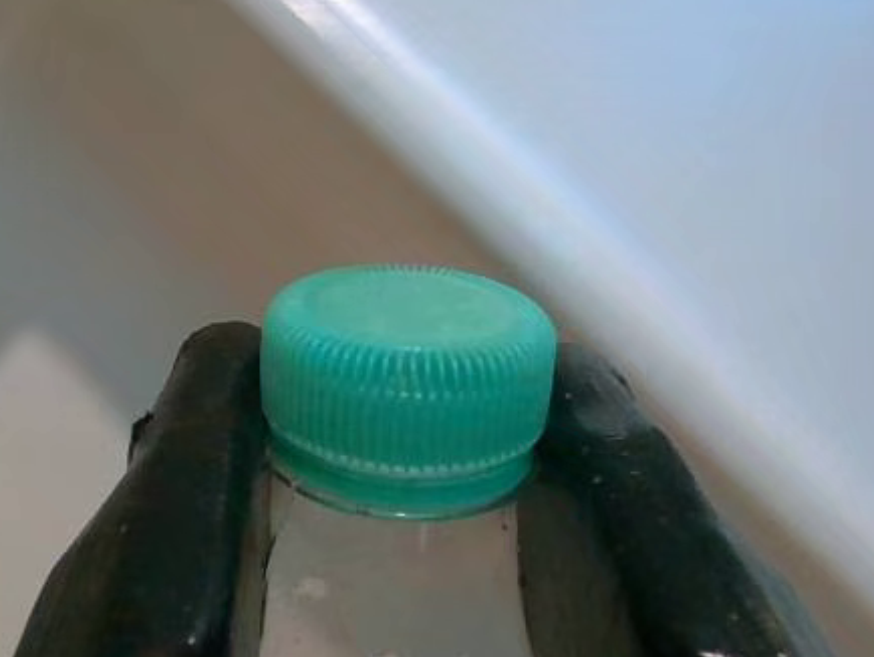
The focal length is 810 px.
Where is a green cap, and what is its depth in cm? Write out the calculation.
Pixel: (407, 377)
Opposite edges: (263, 376), (547, 404)
Size in the image = √((547 - 263)² + (404 - 376)²) = 285 px
Real size ≈ 2.7 cm
Depth = focal length × real size / size in the image = 810 × 2.7 / 285 = 7.7 cm
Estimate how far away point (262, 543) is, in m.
0.075
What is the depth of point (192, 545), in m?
0.062
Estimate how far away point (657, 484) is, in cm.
6.7
